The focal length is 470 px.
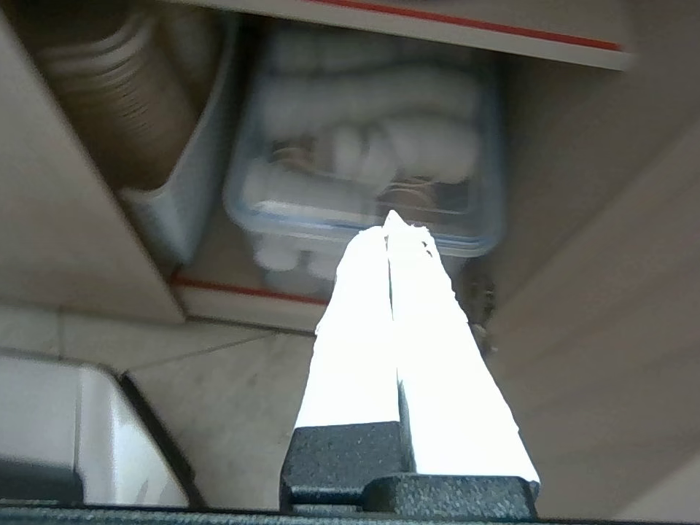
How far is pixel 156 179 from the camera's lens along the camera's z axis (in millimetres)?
543

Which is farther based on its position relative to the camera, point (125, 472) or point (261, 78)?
point (261, 78)

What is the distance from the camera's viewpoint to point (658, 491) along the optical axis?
0.29 m

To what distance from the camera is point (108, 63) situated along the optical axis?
42.5cm

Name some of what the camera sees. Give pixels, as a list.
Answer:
- clear bin (359, 219)

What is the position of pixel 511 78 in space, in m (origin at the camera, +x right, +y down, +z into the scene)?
(0.203, -0.231, 0.585)

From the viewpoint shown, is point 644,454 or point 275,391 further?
point 275,391

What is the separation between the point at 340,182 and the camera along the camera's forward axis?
0.53 metres

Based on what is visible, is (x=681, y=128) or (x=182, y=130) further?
(x=182, y=130)

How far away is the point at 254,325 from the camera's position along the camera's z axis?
2.422ft

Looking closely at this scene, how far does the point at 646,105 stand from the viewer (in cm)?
32.4

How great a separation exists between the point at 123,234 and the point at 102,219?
29mm

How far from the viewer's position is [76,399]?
0.47 metres

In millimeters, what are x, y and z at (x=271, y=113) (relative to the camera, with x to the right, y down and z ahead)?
(-94, -180, 566)

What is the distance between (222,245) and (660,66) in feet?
1.84

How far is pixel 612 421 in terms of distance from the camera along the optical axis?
1.097 ft

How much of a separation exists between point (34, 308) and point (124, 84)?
44.5cm

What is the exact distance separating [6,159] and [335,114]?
34.7 cm
